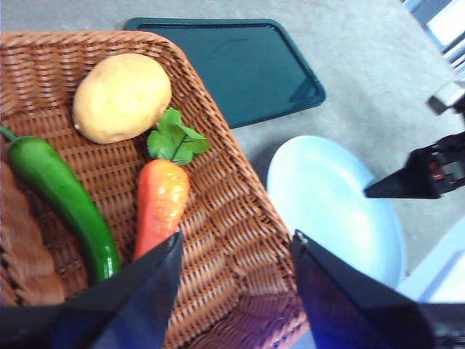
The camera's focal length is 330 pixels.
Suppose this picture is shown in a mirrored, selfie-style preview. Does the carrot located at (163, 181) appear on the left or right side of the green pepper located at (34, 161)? left
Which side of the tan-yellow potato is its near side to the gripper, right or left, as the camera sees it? right
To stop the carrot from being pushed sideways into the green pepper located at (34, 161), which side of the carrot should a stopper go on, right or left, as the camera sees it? left
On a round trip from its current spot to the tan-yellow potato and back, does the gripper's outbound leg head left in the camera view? yes
